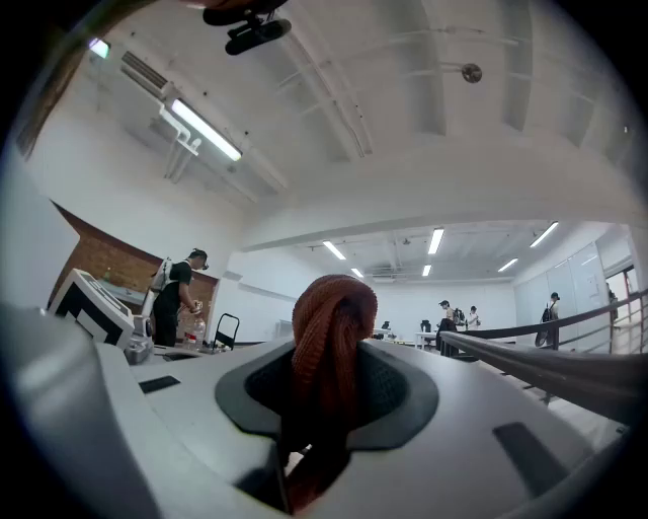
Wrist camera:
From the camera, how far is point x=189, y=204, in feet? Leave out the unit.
8.6
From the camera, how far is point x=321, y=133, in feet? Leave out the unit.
6.6
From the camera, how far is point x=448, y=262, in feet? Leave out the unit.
16.7
